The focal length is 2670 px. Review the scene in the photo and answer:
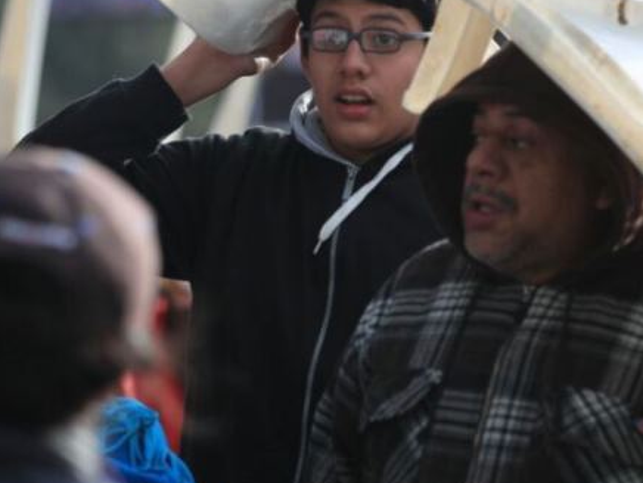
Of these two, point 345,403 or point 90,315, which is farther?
point 345,403

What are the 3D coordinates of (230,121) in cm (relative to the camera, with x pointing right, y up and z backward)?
(-25, 33, -738)

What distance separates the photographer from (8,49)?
6561 millimetres

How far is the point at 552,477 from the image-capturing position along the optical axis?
3.38 meters

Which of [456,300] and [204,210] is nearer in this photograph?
[456,300]

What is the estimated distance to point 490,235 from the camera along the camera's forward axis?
3.53 m

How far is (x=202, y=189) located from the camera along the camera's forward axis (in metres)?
4.35

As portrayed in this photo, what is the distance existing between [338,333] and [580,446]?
0.83 meters

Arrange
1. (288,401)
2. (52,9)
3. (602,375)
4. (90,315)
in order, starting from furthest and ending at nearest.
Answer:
(52,9) > (288,401) > (602,375) > (90,315)

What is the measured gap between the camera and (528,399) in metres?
3.45

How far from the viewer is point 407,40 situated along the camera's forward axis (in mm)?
4198

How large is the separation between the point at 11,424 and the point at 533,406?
4.08 ft

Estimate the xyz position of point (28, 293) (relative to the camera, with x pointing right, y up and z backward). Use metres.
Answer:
(-0.25, -0.04, -2.28)

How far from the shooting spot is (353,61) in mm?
4161

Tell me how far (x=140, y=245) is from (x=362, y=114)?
1.90m

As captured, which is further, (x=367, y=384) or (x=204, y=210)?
(x=204, y=210)

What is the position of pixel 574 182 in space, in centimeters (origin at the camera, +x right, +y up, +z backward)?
(33, 8, -350)

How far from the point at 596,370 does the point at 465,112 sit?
47 centimetres

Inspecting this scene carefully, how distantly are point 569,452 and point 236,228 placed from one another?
104 centimetres

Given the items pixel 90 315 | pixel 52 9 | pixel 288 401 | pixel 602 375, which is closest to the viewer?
pixel 90 315

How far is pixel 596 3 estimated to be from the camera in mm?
3388

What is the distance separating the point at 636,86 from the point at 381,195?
1.12 meters

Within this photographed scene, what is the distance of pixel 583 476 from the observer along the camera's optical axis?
3368 mm
